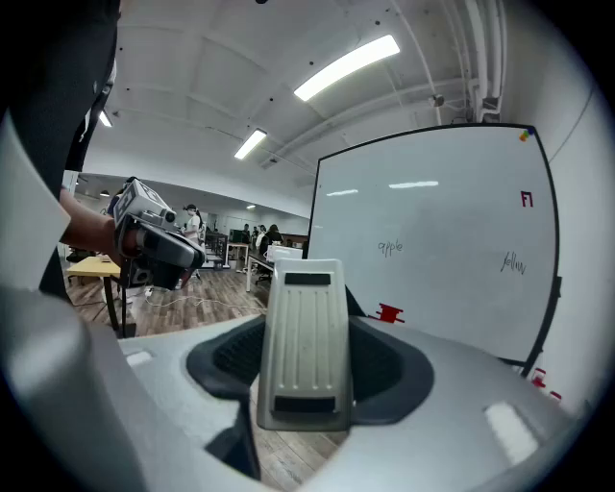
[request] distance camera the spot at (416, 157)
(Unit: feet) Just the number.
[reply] 1.7
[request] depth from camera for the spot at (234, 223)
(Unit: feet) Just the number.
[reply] 17.7
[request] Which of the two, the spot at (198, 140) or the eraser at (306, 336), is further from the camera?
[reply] spot at (198, 140)
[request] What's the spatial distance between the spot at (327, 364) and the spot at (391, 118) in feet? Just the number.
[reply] 11.9
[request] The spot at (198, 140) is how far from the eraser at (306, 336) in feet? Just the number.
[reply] 16.0
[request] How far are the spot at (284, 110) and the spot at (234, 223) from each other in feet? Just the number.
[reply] 14.3
